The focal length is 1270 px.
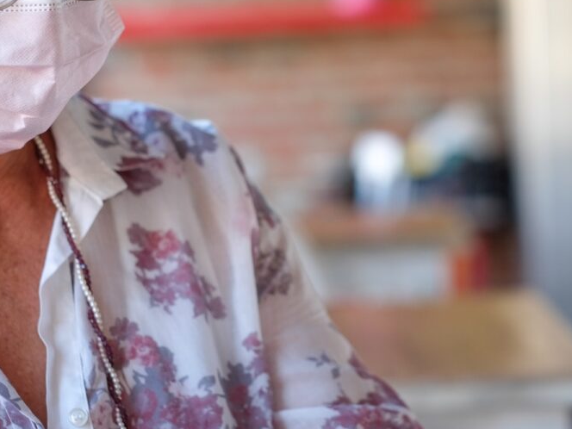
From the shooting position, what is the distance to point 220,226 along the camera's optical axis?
44.7 inches

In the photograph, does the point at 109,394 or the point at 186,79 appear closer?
the point at 109,394

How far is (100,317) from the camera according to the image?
1041mm

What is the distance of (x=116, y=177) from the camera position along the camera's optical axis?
44.0 inches

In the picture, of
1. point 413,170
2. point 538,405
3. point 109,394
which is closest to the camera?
point 109,394

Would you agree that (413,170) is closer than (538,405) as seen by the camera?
No

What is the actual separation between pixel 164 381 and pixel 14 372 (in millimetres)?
120

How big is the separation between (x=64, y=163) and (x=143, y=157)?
70 millimetres

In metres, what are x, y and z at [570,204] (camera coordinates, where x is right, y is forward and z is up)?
(0.99, 4.36, 0.04)

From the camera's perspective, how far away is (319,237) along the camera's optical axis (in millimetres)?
3647

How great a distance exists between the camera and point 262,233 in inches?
45.7

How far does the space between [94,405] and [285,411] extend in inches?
7.3

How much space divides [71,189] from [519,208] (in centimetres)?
410

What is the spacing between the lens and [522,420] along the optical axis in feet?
6.50

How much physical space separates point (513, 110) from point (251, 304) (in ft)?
13.0

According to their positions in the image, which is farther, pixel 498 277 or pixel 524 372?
pixel 498 277

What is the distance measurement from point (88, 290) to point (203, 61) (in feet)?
14.4

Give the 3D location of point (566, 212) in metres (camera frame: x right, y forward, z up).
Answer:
(0.97, 4.36, 0.01)

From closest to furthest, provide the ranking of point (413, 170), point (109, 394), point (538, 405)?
1. point (109, 394)
2. point (538, 405)
3. point (413, 170)

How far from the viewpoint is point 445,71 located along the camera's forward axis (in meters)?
5.31

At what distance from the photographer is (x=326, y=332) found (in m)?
1.15

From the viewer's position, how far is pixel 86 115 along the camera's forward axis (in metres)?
1.18

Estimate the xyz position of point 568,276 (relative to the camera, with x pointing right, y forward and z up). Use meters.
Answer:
(0.98, 4.39, -0.21)
